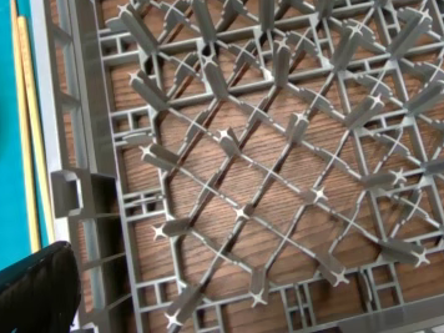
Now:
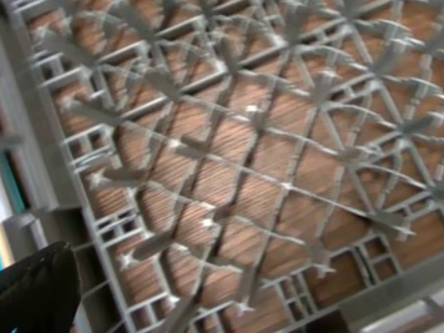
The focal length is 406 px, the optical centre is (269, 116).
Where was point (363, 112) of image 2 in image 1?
[393, 144]
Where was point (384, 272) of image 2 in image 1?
[386, 301]
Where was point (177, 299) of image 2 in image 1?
[185, 286]
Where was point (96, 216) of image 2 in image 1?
[124, 191]
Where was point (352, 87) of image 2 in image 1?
[386, 120]
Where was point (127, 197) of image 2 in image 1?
[157, 179]
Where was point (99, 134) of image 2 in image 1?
[143, 114]
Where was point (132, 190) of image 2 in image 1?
[163, 173]
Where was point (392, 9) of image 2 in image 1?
[435, 55]
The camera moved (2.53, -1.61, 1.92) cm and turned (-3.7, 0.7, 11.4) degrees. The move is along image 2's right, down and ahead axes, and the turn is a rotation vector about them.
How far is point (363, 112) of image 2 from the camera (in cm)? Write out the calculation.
Match in image 1: (393, 144)
Lens distortion: small
Without the rotation = (393, 144) rotated by (3.7, -0.7, -11.4) degrees = (388, 93)
Parallax in x = 388 − 363 = 25 px
Pixels from centre = 388 − 269 = 119 px
Depth = (focal length × move right − pixels from centre × move ahead) / parallax = (406 × 2.53 − 119 × 1.92) / 25 = (1027.18 − 228.48) / 25 = 798.7 / 25 = 31.9 cm
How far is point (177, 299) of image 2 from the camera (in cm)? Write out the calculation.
Match in image 1: (185, 286)
Lens distortion: small
Without the rotation = (185, 286) rotated by (3.7, -0.7, -11.4) degrees = (214, 270)
Parallax in x = 214 − 177 = 37 px
Pixels from centre = 214 − 269 = -55 px
Depth = (focal length × move right − pixels from centre × move ahead) / parallax = (406 × 2.53 − (-55) × 1.92) / 37 = (1027.18 − (-105.6)) / 37 = 1132.78 / 37 = 30.6 cm
